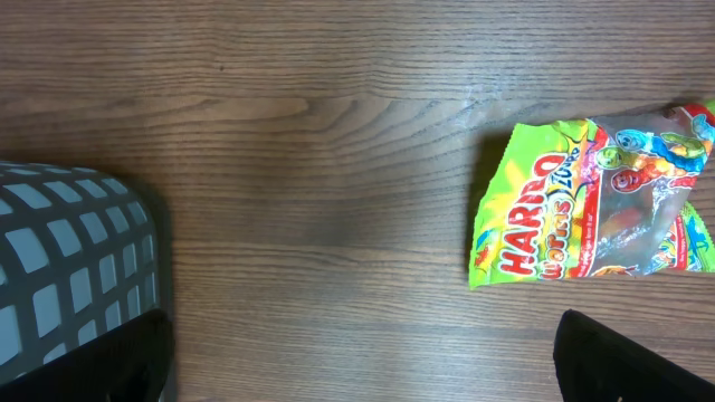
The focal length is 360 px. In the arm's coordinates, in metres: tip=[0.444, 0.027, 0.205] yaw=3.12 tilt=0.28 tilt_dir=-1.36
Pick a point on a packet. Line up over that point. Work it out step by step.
Packet: pixel (582, 204)
Spot straight below the gripper: (375, 196)
Error right in the picture ≈ 0.153 m
Error up in the picture ≈ 0.001 m
Picture right, in the arm's axes = (cos(yaw), sin(yaw)) = (cos(3.12), sin(3.12)) = (-1.000, 0.022)
Picture up, in the arm's axes = (-sin(yaw), cos(yaw)) = (-0.022, -1.000)
Move = error right · picture right + error up · picture up = 0.153 · (-1.000, 0.022) + 0.001 · (-0.022, -1.000) = (-0.153, 0.002) m
Target = tip + move = (0.444, 0.027) + (-0.153, 0.002) = (0.291, 0.029) m
Length of the move = √((-0.153)² + 0.002²) = 0.153 m
Lined up before the move (within 0.02 m)? 0.153 ≥ 0.02, so no
